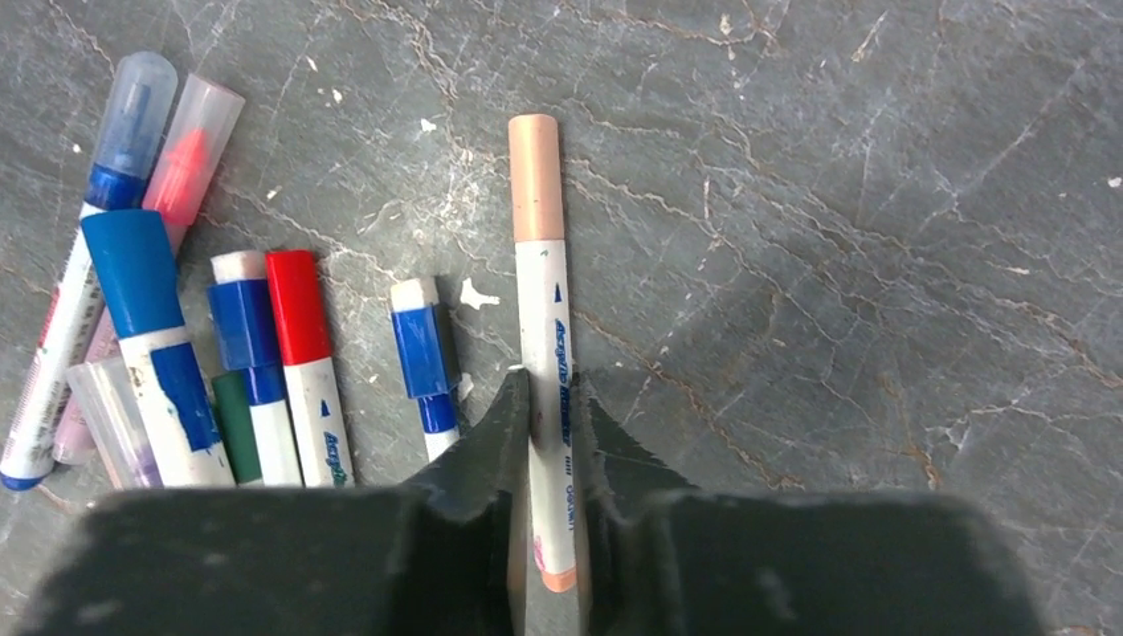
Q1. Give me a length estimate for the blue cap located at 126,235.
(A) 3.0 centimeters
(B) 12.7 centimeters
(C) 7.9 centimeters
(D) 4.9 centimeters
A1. (A) 3.0 centimeters

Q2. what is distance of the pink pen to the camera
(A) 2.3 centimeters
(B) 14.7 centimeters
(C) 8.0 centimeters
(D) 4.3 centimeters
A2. (B) 14.7 centimeters

